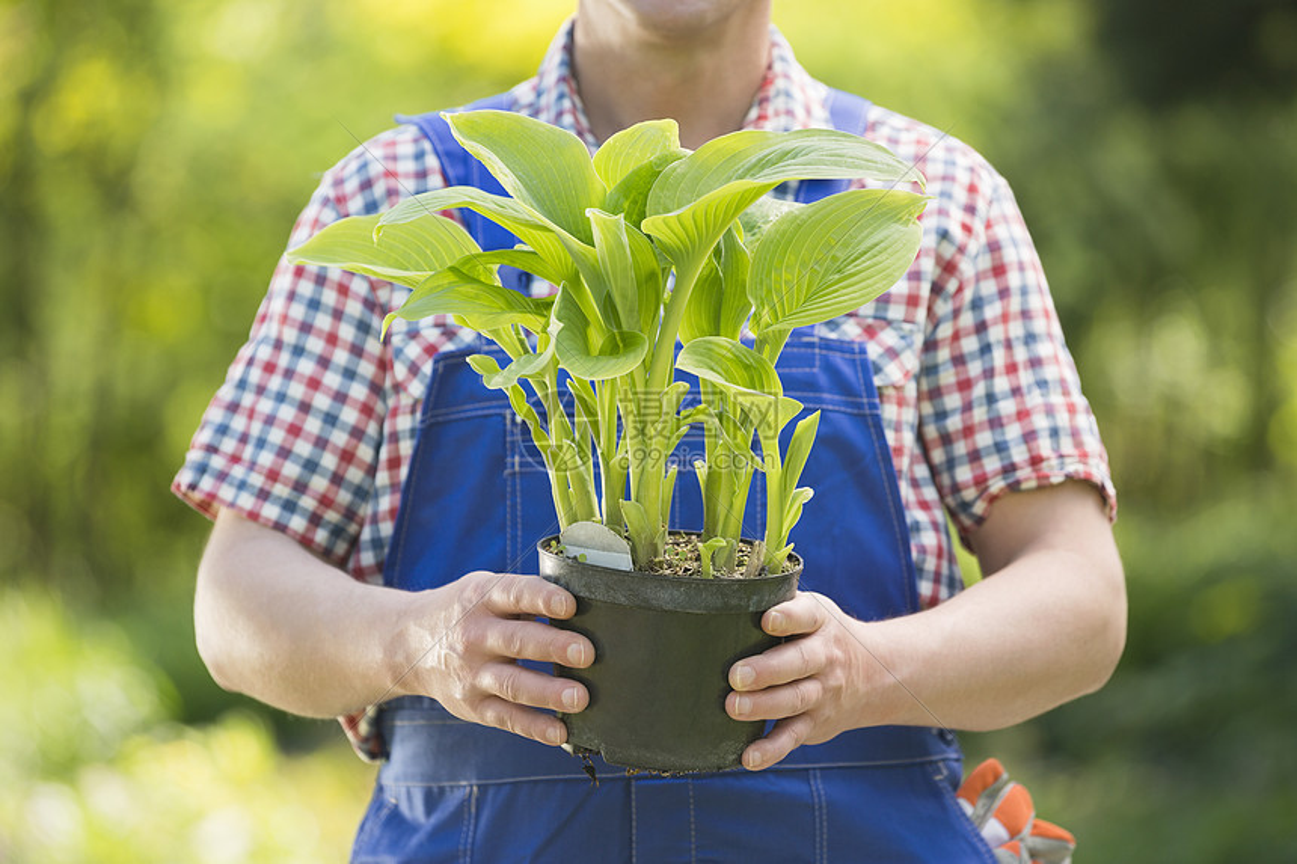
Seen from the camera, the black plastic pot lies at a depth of 105.8 cm.
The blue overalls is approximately 44.5 cm in width.
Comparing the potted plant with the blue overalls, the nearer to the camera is the potted plant.
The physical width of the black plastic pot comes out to 14.8 cm.
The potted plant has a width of 35.9 cm.
